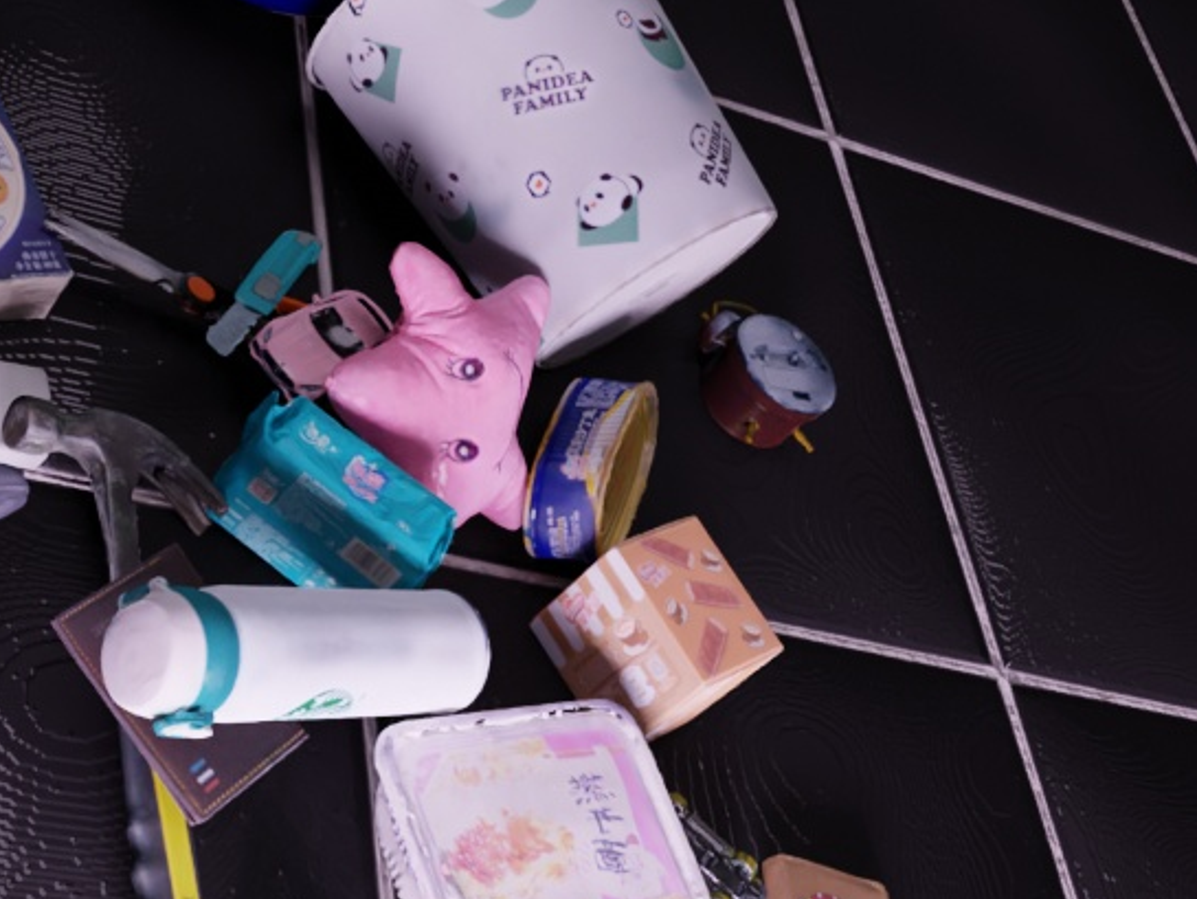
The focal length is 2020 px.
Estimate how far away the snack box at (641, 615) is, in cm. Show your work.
Edges: (570, 690), (737, 575)
Physical size across the view ≈ 11.8 cm
Size in the image = √((737 − 570)² + (690 − 575)²) = 203 px
Distance = focal length × physical size ÷ size in the image = 2020 × 11.8 ÷ 203 = 117.4 cm
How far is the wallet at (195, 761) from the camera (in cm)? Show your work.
Edges: (106, 584), (246, 790)
Physical size across the view ≈ 12.3 cm
Size in the image = √((246 − 106)² + (790 − 584)²) = 249 px
Distance = focal length × physical size ÷ size in the image = 2020 × 12.3 ÷ 249 = 99.8 cm
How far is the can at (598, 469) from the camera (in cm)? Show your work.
Edges: (616, 380), (565, 562)
Physical size across the view ≈ 11.6 cm
Size in the image = √((616 − 565)² + (562 − 380)²) = 189 px
Distance = focal length × physical size ÷ size in the image = 2020 × 11.6 ÷ 189 = 124.0 cm
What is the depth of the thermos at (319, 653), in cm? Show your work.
Edges: (100, 661), (489, 661)
Physical size across the view ≈ 19.2 cm
Size in the image = 489 − 100 = 389 px
Distance = focal length × physical size ÷ size in the image = 2020 × 19.2 ÷ 389 = 99.7 cm
